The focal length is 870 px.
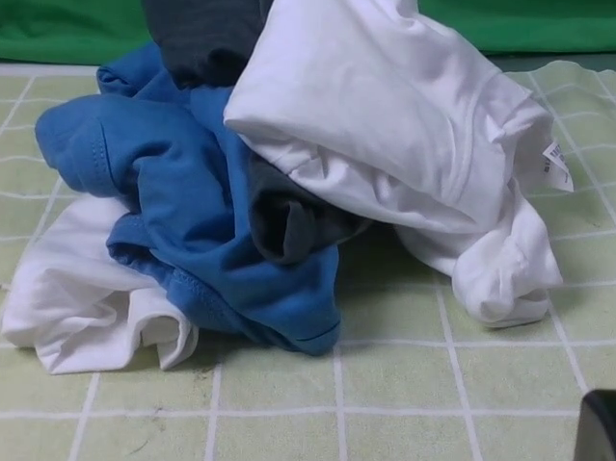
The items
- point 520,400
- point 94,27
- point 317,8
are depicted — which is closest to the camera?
point 520,400

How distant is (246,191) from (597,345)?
0.513 ft

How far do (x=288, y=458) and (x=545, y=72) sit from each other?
1.221 feet

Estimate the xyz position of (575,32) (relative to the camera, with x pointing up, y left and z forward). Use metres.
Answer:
(0.142, -0.191, 0.624)

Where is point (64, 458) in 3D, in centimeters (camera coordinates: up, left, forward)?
(-8.0, 8.5, 30.6)

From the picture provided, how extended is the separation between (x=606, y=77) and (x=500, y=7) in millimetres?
97

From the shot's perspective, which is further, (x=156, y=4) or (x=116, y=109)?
(x=156, y=4)

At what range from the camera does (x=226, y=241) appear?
1.124 ft

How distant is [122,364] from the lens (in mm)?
343

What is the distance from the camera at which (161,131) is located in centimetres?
35.4

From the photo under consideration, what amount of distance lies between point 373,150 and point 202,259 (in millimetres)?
85

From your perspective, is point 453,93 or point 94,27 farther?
point 94,27

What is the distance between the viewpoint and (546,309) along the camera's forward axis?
0.371 meters

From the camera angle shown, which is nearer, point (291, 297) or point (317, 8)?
point (291, 297)

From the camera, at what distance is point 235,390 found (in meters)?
0.335

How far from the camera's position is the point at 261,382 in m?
0.339

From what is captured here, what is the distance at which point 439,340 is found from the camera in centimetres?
36.0

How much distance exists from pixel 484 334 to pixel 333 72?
0.127m

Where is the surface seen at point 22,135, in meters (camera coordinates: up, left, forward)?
(0.056, 0.167, 0.513)

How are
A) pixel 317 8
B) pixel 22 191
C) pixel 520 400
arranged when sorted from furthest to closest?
pixel 22 191, pixel 317 8, pixel 520 400

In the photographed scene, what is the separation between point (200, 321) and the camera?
34.1cm

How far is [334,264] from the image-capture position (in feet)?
1.126

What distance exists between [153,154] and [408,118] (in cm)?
10.8
